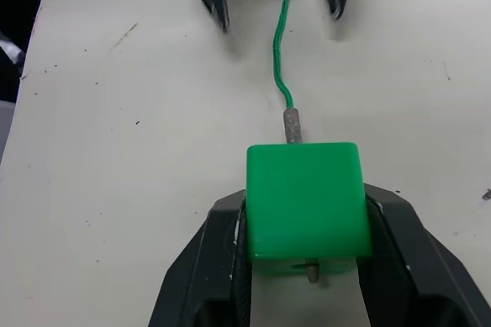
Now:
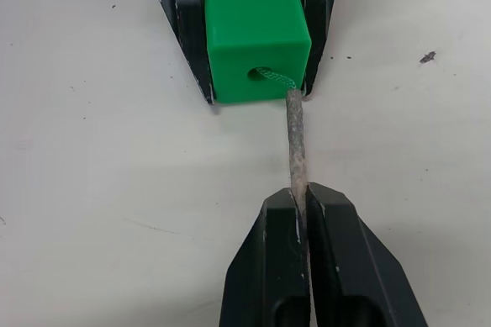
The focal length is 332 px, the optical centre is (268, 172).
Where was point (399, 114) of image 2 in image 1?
hidden
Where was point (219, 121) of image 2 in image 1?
hidden
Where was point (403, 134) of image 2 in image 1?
hidden
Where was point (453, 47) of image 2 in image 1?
out of view
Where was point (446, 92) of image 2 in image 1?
out of view
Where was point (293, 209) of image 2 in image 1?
on the gripper
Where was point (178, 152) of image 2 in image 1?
hidden
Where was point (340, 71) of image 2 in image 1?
hidden
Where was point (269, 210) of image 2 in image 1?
on the gripper
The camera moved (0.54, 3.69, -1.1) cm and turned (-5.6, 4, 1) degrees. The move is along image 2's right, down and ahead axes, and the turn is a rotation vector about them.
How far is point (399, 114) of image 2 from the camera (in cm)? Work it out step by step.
Same point in image 1: hidden, so can't triangulate
Depth ≈ 11.2 cm
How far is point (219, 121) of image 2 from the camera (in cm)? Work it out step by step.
Same point in image 1: hidden, so can't triangulate
Depth ≈ 11.1 cm
